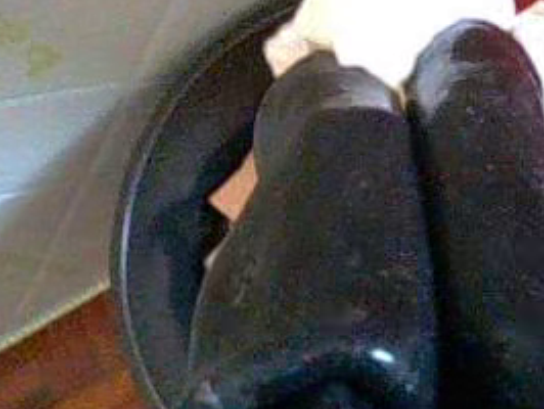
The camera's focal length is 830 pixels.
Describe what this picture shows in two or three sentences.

Two dark, shiny gripper fingers reach over a round black container, with something bright white near their tips. A pale wall or panel is on the left. The image is blurry and grainy.

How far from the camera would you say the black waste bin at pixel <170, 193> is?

473 millimetres.

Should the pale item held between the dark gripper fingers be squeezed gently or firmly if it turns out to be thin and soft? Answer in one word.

Gently

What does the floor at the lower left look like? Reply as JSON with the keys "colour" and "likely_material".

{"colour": "reddish brown", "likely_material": "wood"}

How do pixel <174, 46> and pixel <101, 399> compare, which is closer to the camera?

Pixel <174, 46>.

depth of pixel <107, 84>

457 millimetres.

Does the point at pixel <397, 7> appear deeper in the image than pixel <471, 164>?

Yes.

